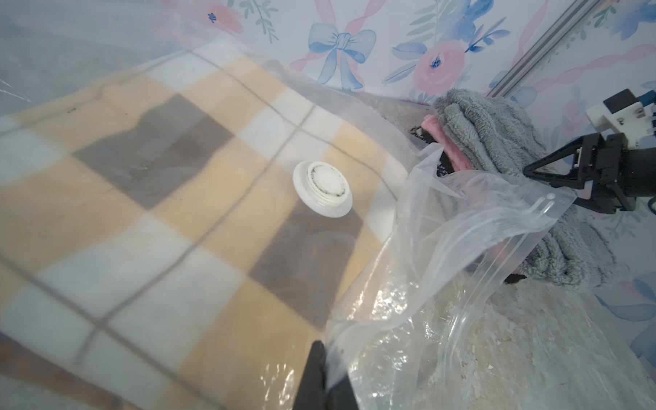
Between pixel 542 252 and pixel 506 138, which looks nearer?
pixel 542 252

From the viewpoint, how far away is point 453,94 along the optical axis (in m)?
0.473

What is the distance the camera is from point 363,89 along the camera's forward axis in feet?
1.945

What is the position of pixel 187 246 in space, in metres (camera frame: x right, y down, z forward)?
(-0.086, 0.024, 0.148)

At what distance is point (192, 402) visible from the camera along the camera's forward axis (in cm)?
10.7

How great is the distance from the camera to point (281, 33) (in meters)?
0.452

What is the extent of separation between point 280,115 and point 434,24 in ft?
1.517

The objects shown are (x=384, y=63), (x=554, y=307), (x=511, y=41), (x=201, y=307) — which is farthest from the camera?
(x=511, y=41)

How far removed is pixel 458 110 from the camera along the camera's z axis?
45.8 cm

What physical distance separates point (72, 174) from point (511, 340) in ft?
1.743

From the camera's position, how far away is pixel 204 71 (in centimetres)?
24.1

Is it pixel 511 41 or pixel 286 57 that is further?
pixel 511 41

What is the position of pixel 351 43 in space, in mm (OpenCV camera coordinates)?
(47, -306, 503)

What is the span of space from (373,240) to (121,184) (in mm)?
184

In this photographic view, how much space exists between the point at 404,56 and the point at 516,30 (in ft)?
0.895

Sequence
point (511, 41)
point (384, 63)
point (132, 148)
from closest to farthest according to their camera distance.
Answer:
point (132, 148), point (384, 63), point (511, 41)

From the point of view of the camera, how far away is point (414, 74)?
0.602 metres

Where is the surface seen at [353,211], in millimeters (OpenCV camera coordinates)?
(22, 6, 214)

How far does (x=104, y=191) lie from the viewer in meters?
0.148

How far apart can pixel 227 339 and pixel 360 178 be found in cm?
16.6

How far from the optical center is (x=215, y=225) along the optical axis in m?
0.162

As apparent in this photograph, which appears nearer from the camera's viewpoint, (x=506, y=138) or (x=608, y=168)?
(x=608, y=168)

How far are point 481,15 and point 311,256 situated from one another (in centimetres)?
63.7
